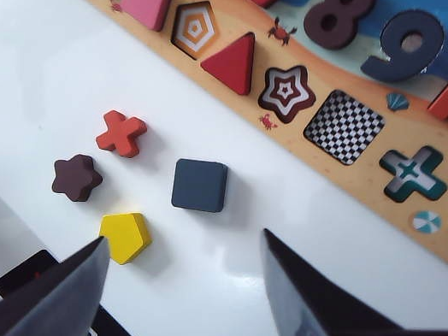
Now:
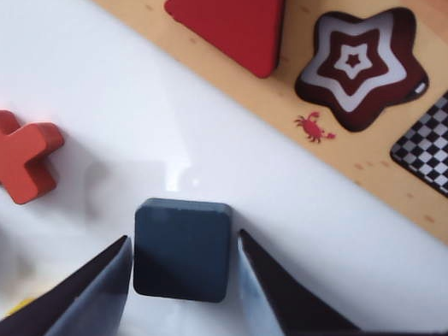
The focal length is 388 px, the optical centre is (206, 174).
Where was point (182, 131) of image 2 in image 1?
[205, 125]
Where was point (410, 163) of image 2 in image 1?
[316, 141]
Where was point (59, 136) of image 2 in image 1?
[145, 126]
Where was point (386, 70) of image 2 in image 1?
[300, 94]
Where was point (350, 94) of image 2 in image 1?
[285, 106]
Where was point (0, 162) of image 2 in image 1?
[116, 135]
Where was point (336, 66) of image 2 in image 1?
[277, 92]
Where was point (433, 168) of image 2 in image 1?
[328, 144]
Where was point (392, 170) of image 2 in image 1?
[305, 143]
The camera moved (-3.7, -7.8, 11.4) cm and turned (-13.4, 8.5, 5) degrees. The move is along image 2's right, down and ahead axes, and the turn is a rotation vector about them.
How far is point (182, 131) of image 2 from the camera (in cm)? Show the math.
Same point in image 1: (205, 125)
Lens distortion: small
Corrected for the turn = (205, 125) rotated by (13.4, -8.5, -5) degrees = (136, 30)
Shift in y = 30 - 131 = -101 px
Pixels from centre = 30 - 174 = -144 px
Depth = (focal length × move down - pixels from centre × move ahead) / shift = (388 × (-7.8) - (-144) × 11.4) / (-101) = (-3026.4 - (-1641.6)) / (-101) = -1384.8 / (-101) = 13.7 cm
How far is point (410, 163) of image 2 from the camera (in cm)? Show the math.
Same point in image 1: (316, 141)
Lens distortion: small
Corrected for the turn = (316, 141) rotated by (13.4, -8.5, -5) degrees = (252, 41)
Shift in x = 252 - 410 = -158 px
Pixels from centre = 252 - 206 = 46 px
Depth = (focal length × move right - pixels from centre × move ahead) / shift = (388 × (-3.7) - 46 × 11.4) / (-158) = (-1435.6 - 524.4) / (-158) = -1960 / (-158) = 12.4 cm
